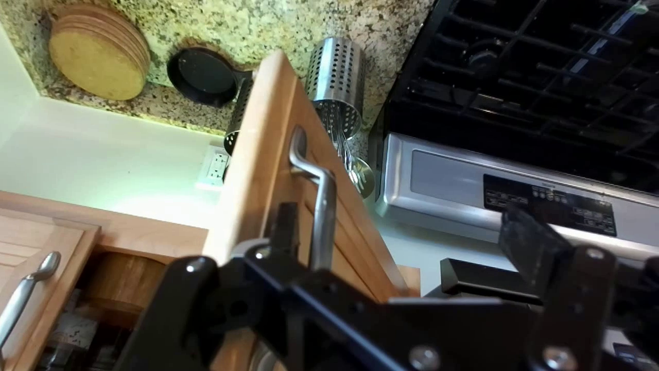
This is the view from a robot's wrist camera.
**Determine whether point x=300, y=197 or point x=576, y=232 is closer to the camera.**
Point x=300, y=197.

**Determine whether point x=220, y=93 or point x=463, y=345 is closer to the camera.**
Point x=463, y=345.

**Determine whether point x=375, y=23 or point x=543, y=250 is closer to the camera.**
Point x=543, y=250.

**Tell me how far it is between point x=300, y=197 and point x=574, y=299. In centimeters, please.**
Approx. 12.1 centimetres.

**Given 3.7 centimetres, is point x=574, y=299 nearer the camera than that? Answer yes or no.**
No.

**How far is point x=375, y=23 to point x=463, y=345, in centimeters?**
Approx. 74.8 centimetres.

